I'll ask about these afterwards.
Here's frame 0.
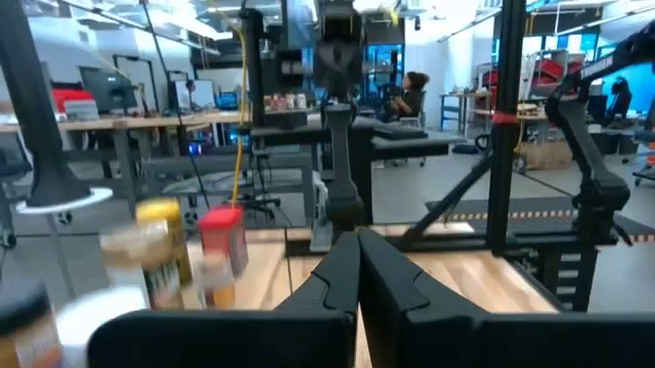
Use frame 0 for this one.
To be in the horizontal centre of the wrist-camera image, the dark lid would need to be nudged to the right.
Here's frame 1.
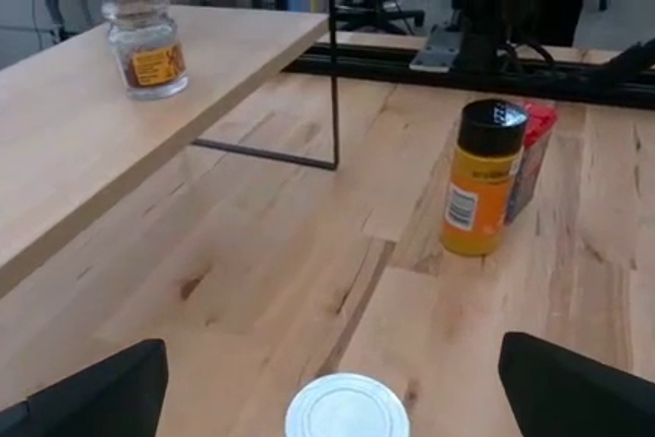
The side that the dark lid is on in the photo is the right.
